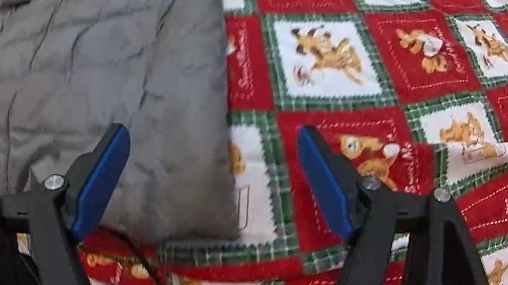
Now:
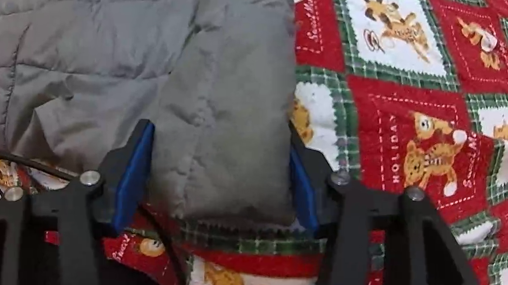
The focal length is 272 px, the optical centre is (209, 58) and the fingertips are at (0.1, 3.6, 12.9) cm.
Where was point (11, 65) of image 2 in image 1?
[5, 131]
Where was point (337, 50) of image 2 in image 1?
[266, 92]
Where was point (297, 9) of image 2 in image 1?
[229, 61]
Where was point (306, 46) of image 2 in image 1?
[238, 93]
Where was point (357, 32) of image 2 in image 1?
[286, 71]
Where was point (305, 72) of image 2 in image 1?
[236, 117]
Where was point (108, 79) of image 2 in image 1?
[86, 137]
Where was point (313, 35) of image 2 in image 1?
[244, 82]
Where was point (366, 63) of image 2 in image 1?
[294, 98]
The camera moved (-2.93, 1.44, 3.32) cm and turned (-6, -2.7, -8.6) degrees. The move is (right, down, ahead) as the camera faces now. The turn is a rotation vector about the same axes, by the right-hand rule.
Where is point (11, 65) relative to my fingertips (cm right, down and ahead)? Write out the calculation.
Same point in image 1: (5, 131)
Lens distortion: too large to triangulate
Depth ≈ 19.1 cm
Right of the camera ≈ -17.3 cm
Down from the camera ≈ 0.5 cm
Offset = (right, down, depth) - fingertips = (-17.3, 0.5, 19.1) - (0.1, 3.6, 12.9) = (-17.4, -3.1, 6.2) cm
Between the fingers? no
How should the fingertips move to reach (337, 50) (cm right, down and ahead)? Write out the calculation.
Same point in image 1: (266, 92)
Lens distortion: too large to triangulate
Depth ≈ 14.5 cm
Right of the camera ≈ 7.4 cm
Down from the camera ≈ -0.5 cm
Offset = (right, down, depth) - fingertips = (7.4, -0.5, 14.5) - (0.1, 3.6, 12.9) = (7.3, -4.1, 1.6) cm
Between the fingers? no
